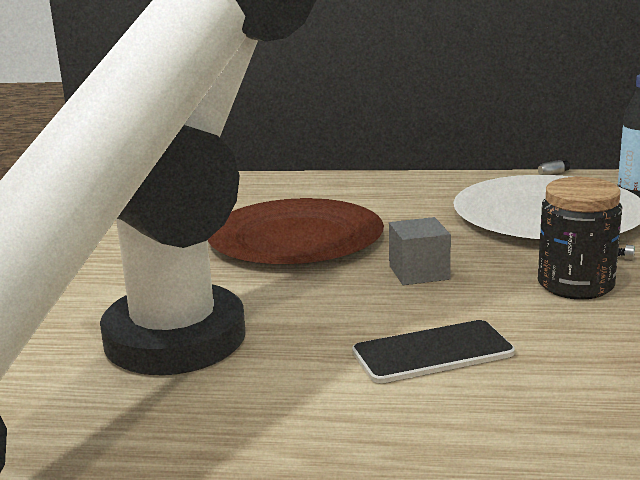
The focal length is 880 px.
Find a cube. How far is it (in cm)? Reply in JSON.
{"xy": [419, 250], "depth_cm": 99.1}
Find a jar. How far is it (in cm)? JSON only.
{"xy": [579, 237], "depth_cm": 92.0}
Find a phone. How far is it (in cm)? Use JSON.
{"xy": [431, 351], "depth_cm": 84.7}
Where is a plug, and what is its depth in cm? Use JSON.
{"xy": [553, 167], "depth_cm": 133.0}
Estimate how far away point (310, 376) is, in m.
0.829
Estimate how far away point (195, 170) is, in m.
0.794
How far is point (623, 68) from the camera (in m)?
1.490
